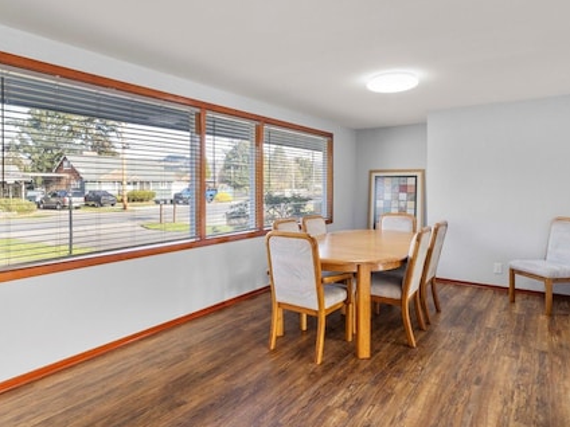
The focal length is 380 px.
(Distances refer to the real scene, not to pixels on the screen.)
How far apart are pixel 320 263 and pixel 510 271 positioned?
8.17ft

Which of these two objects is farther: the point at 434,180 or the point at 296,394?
the point at 434,180

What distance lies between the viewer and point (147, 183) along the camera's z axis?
3.26 meters

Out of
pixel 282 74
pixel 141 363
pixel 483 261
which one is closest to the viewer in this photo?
pixel 141 363

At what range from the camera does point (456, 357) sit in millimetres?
2915

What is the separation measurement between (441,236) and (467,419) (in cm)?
180

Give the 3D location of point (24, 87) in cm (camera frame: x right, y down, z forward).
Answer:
(-175, -85, 245)

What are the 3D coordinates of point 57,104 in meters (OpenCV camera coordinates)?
(-1.63, -0.79, 2.62)

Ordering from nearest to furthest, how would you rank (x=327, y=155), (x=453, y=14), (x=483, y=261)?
(x=453, y=14) < (x=483, y=261) < (x=327, y=155)

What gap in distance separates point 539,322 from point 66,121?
4366 millimetres

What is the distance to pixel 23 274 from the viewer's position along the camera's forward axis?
245 centimetres

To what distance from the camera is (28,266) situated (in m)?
2.53

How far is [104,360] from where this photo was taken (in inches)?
112

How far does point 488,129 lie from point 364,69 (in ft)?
7.72

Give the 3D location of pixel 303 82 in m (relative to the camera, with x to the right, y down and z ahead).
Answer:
(0.17, -1.30, 3.63)

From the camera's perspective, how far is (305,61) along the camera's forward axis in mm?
3000

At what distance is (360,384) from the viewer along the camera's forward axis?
2537 mm

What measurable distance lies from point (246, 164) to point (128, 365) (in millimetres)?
2429

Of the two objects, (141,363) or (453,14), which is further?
(141,363)

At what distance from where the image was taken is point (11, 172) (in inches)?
94.9

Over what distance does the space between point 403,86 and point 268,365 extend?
8.38ft

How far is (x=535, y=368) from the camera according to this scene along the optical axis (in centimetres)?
274

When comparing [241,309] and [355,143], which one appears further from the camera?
[355,143]
